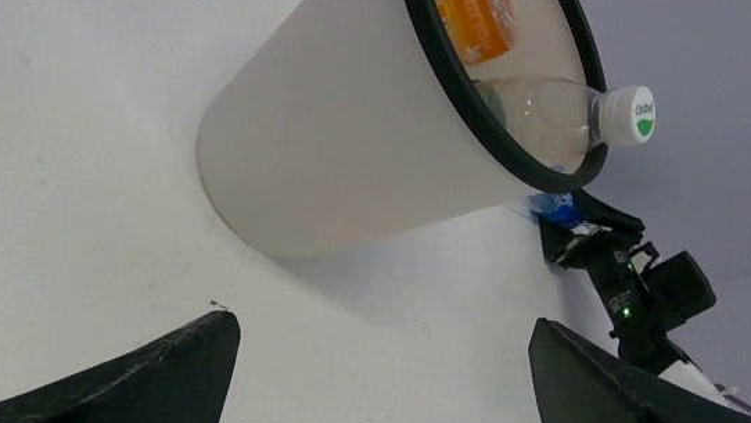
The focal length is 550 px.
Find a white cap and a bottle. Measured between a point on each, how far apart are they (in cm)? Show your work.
White cap: at (626, 122), depth ≈ 29.8 cm
Bottle: at (559, 119), depth ≈ 32.1 cm
Difference in the image plane ≈ 3.2 cm
Depth difference = 32.1 − 29.8 = 2.3 cm
Straight-line distance = √(difference in the image plane² + depth difference²) = √(3.2² + 2.3²) = 3.9 cm
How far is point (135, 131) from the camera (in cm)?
38.8
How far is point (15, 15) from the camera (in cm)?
34.9
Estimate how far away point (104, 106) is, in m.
0.377
